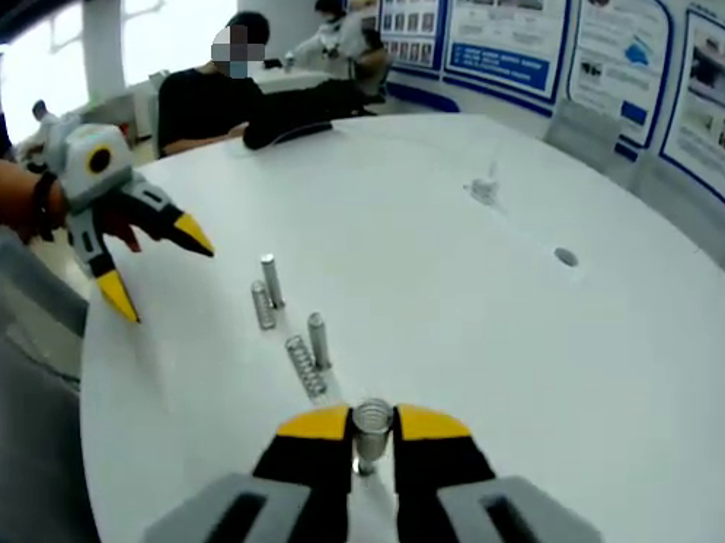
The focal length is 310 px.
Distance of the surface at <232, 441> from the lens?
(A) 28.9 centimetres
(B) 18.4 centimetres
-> B
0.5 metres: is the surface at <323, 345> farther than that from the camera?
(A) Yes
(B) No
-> B
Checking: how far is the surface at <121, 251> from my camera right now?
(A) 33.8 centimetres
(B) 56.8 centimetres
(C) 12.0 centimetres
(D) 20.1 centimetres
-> A
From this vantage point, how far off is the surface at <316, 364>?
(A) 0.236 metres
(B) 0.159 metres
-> A
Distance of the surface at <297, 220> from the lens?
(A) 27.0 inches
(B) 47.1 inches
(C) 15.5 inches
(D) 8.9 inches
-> C
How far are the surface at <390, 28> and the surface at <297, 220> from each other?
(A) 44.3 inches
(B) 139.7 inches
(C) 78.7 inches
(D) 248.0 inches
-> B
